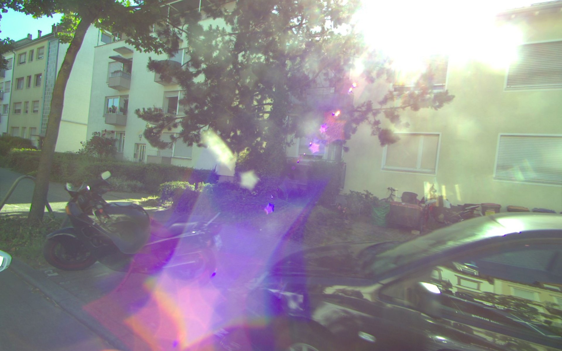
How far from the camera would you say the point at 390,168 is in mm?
12579

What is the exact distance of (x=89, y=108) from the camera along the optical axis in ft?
102

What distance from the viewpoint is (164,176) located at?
1429cm

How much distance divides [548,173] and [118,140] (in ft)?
88.0

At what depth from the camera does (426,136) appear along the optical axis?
11928 millimetres

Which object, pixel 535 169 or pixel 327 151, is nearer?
pixel 535 169

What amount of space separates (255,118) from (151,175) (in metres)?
7.11

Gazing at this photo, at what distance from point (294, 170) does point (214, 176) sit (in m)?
5.98

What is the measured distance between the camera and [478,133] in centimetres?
1086

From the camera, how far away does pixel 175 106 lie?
2122 cm

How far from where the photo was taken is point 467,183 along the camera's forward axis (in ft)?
36.1

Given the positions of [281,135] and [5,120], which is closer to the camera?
[281,135]

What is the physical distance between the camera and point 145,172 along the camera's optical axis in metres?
13.4

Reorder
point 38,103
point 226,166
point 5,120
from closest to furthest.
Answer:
point 226,166 → point 38,103 → point 5,120

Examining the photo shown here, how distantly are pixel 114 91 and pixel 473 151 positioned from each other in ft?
84.1

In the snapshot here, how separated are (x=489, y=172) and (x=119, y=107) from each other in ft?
83.3

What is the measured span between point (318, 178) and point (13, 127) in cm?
4049

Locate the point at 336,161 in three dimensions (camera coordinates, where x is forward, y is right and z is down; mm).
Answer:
(13873, 2584, -1034)

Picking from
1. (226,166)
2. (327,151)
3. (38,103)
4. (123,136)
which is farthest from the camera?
(38,103)

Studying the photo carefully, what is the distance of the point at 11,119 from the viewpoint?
112 feet

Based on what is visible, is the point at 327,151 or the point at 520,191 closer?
the point at 520,191

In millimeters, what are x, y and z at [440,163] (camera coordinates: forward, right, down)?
(11451, 6294, -740)

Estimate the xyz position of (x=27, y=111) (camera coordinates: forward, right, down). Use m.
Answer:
(31.54, -27.78, -7.59)
